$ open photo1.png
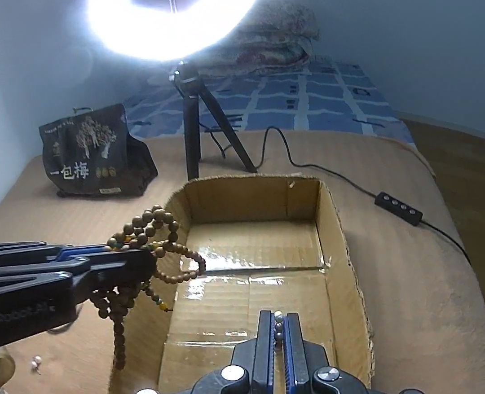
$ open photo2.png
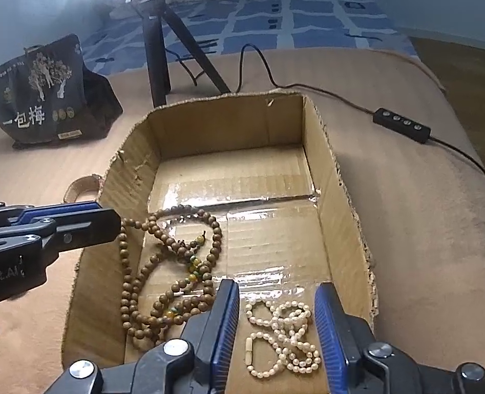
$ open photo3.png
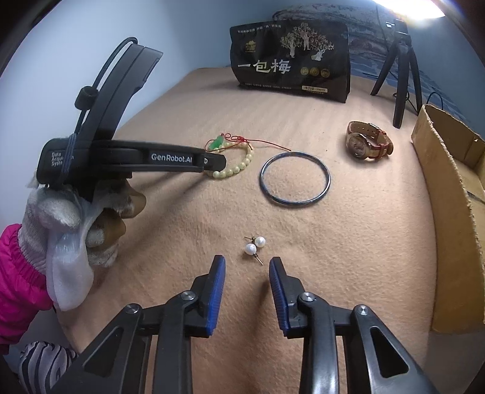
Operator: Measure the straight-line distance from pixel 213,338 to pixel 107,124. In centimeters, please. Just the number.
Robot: 16.1
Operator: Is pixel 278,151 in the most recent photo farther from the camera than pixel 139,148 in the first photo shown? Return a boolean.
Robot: False
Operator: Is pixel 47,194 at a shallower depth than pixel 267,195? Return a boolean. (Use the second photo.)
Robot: False
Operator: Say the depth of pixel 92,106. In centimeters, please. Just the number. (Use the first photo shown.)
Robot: 89.3
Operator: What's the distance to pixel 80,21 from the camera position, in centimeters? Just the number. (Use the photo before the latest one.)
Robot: 91.6
